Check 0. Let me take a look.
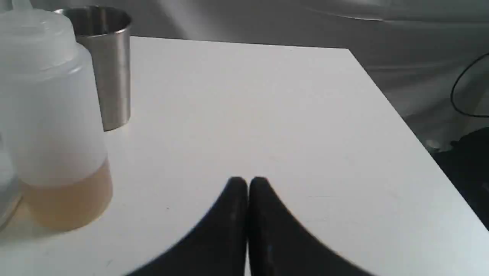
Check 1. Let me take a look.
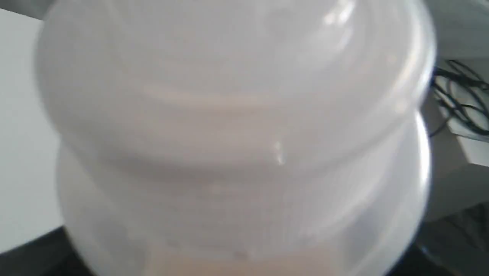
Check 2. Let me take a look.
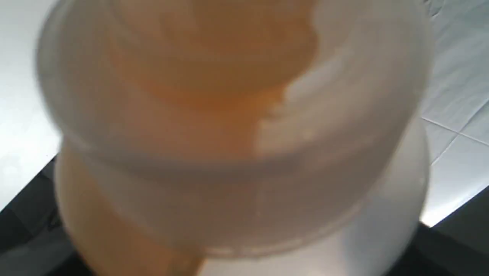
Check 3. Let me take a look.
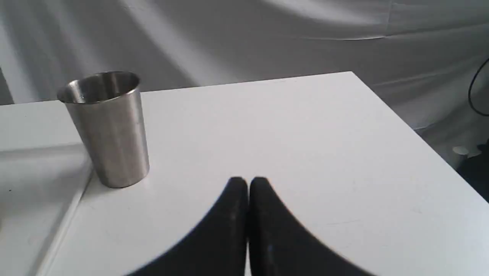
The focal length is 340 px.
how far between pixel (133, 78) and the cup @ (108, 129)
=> Roughly 76 mm.
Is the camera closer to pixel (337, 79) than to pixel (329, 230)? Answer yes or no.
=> no
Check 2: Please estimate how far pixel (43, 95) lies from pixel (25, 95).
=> Straight line: 16 mm.
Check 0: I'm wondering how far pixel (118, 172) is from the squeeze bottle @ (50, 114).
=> 128 mm or so.
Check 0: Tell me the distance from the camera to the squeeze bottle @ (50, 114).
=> Maybe 239 mm.
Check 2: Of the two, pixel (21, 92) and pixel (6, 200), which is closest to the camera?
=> Looks like pixel (21, 92).
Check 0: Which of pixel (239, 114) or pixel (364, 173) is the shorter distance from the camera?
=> Pretty sure it's pixel (364, 173).
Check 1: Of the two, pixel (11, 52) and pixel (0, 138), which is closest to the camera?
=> Closer: pixel (0, 138)
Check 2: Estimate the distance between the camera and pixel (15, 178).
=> Roughly 373 mm.
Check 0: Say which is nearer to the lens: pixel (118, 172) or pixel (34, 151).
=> Looks like pixel (34, 151).
